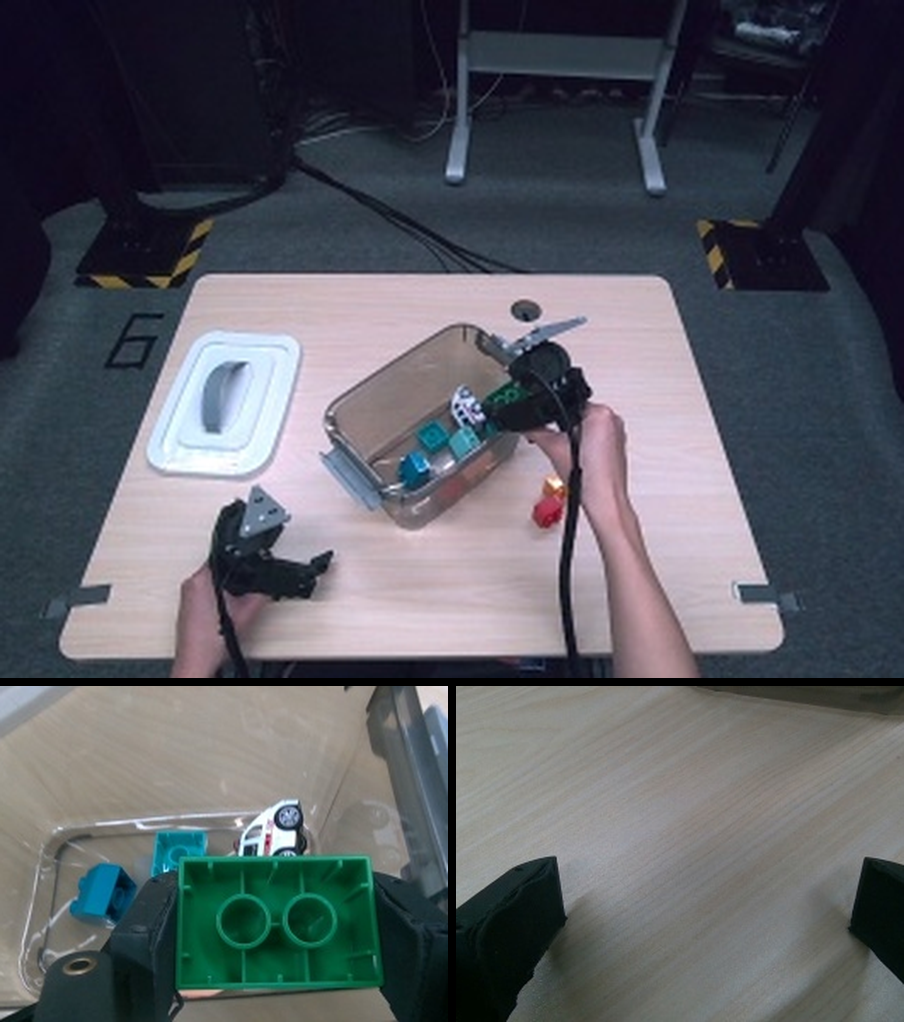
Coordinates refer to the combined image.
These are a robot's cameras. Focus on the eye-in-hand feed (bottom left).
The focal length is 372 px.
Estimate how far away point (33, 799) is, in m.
0.286
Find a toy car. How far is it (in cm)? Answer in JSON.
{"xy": [273, 829], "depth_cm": 21.6}
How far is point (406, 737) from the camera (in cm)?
13.6
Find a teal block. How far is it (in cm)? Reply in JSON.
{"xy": [104, 893], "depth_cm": 21.5}
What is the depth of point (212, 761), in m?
0.293
